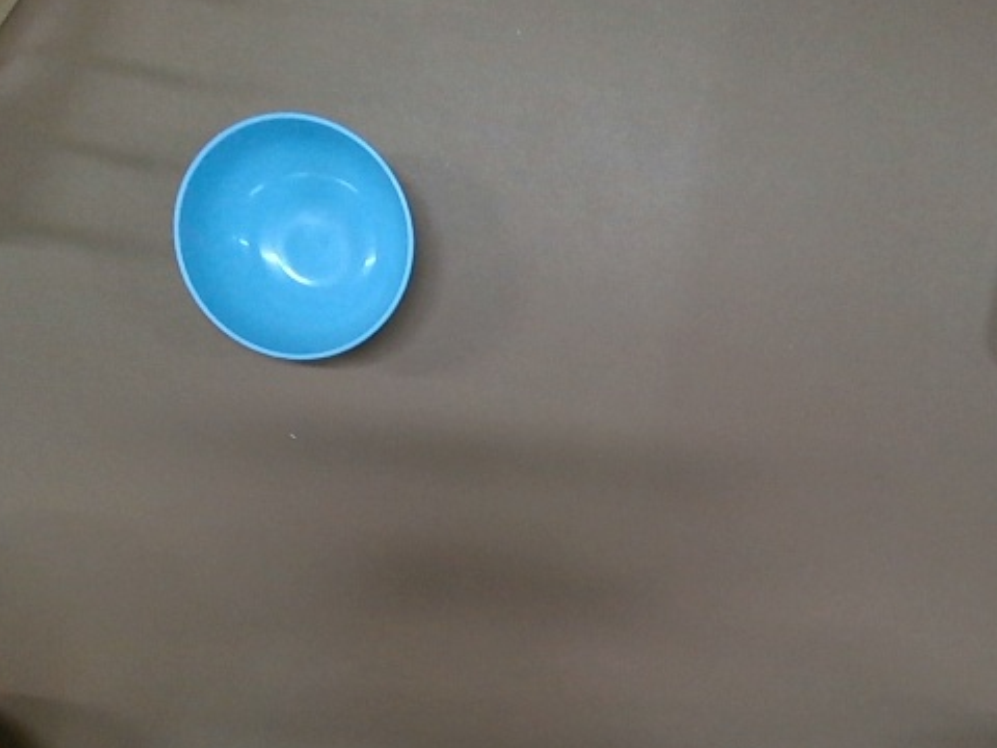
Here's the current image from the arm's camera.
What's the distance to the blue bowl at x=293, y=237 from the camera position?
Roughly 49.4cm.
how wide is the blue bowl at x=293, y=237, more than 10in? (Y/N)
N
